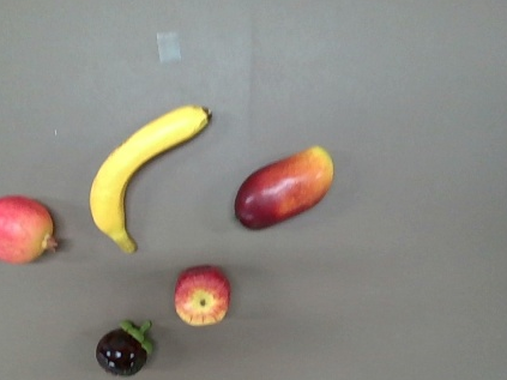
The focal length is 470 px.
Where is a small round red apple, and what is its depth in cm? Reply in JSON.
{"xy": [201, 290], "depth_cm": 51.7}
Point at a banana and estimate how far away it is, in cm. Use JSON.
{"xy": [175, 127], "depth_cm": 50.2}
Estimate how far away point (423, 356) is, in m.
0.591
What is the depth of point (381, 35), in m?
0.511
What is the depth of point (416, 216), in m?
0.553
